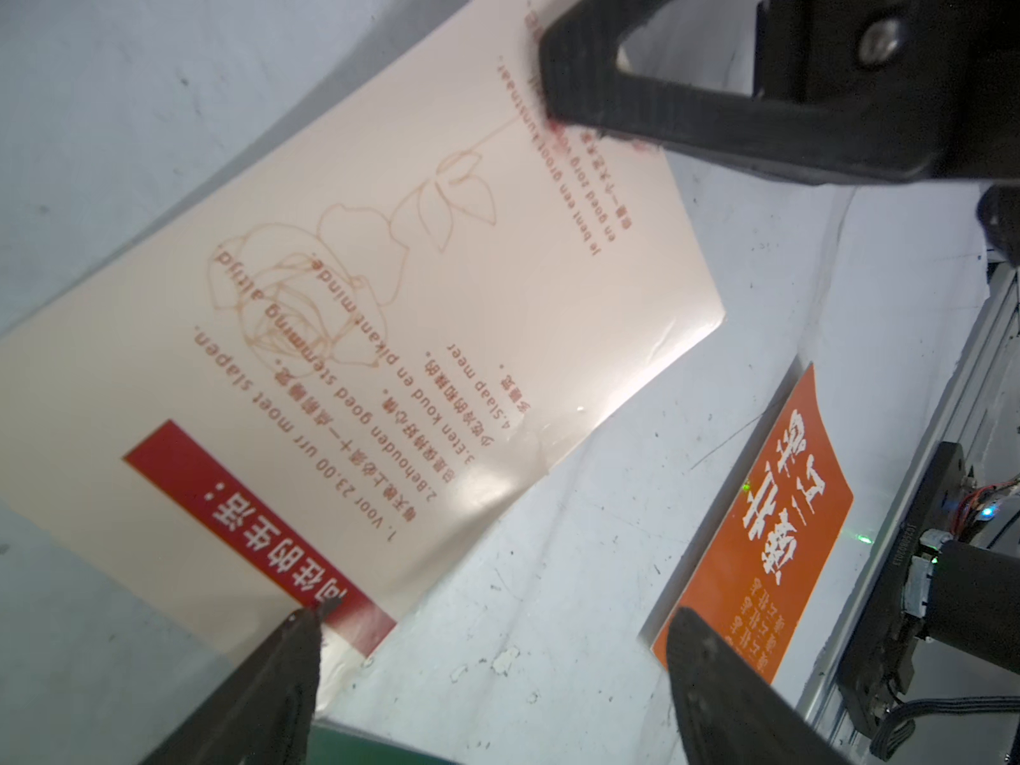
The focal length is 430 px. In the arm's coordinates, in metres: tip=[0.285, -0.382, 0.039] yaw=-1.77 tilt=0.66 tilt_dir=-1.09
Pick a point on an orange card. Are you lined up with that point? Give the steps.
Orange card: at (775, 530)
Spot straight below the gripper: (440, 586)
Offset right in the picture ≈ 0.169 m
Offset up in the picture ≈ -0.021 m, ignoring height (the point only appears above the landing spot because of the viewpoint)
Picture right, in the arm's axes = (cos(yaw), sin(yaw)) = (cos(-1.77), sin(-1.77)) = (-0.198, -0.980)
Picture up, in the arm's axes = (-sin(yaw), cos(yaw)) = (0.980, -0.198)
Move = offset right × picture right + offset up × picture up = 0.169 × (-0.198, -0.980) + (-0.021) × (0.980, -0.198) = (-0.054, -0.161) m
Goal = tip + move = (0.285, -0.382) + (-0.054, -0.161) = (0.231, -0.543) m
Distance to move = √((-0.054)² + (-0.161)²) = 0.170 m
Lined up (within 0.02 m)? 0.170 ≥ 0.02, so no
